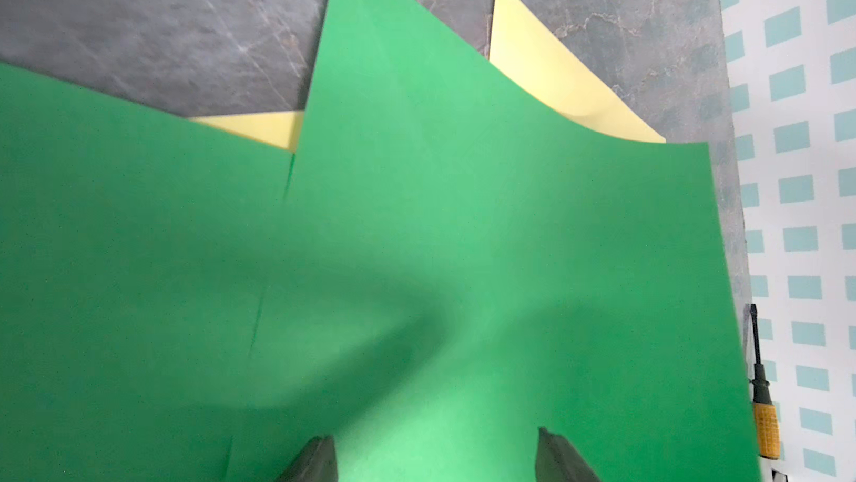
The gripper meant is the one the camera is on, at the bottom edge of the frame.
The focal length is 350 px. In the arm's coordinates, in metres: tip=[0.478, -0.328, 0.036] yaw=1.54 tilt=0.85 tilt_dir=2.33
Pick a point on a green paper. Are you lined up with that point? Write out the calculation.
Green paper: pixel (502, 245)
Spot straight below the gripper: (391, 439)
Error right in the image ≈ 0.048 m
Error up in the image ≈ 0.061 m
Image right, in the arm's axes = (cos(yaw), sin(yaw)) = (cos(1.54), sin(1.54)) = (0.031, 1.000)
Image up, in the arm's axes = (-sin(yaw), cos(yaw)) = (-1.000, 0.031)
Move = error right · image right + error up · image up = 0.048 · (0.031, 1.000) + 0.061 · (-1.000, 0.031) = (-0.060, 0.050) m
Goal = tip + move = (0.478, -0.328) + (-0.060, 0.050) = (0.418, -0.278) m
Distance to move = √((-0.060)² + 0.050²) = 0.078 m
Lined up (within 0.02 m)? 0.078 ≥ 0.02, so no
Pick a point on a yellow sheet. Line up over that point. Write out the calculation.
Yellow sheet: pixel (530, 56)
Spot straight below the gripper: (391, 439)
Error right in the image ≈ 0.071 m
Error up in the image ≈ 0.144 m
Image right, in the arm's axes = (cos(yaw), sin(yaw)) = (cos(1.54), sin(1.54)) = (0.031, 1.000)
Image up, in the arm's axes = (-sin(yaw), cos(yaw)) = (-1.000, 0.031)
Move = error right · image right + error up · image up = 0.071 · (0.031, 1.000) + 0.144 · (-1.000, 0.031) = (-0.142, 0.075) m
Goal = tip + move = (0.478, -0.328) + (-0.142, 0.075) = (0.336, -0.253) m
Distance to move = √((-0.142)² + 0.075²) = 0.161 m
Already lined up (within 0.02 m)? 0.161 ≥ 0.02, so no
